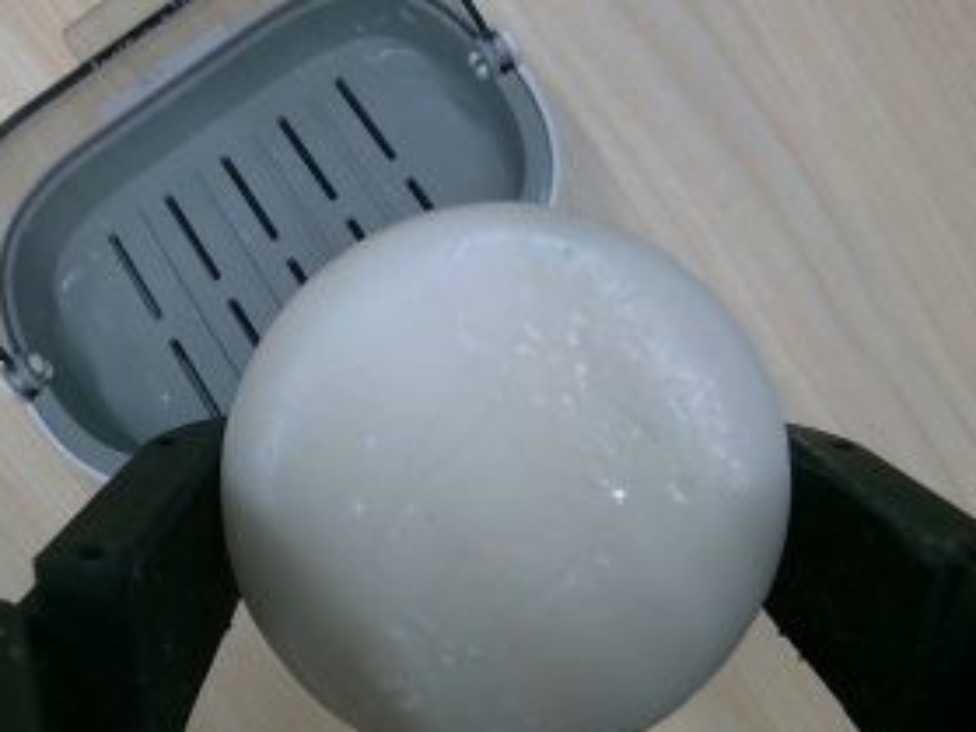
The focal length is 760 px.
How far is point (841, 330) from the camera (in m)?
0.220
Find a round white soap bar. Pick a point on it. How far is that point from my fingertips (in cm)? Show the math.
Where the fingertips would meet: at (485, 464), depth ≈ 11.2 cm
Round white soap bar: at (505, 471), depth ≈ 7.2 cm
Ahead = object depth - fingertip depth = 7.2 - 11.2 = -4.0 cm
Right of the fingertips ≈ -0.1 cm
Down from the fingertips ≈ -0.2 cm
Total distance = √(ahead² + right² + down²) = √((-4.0)² + (-0.1)² + (-0.2)²) = 4.0 cm
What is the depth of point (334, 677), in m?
0.076
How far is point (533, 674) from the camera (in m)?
0.073
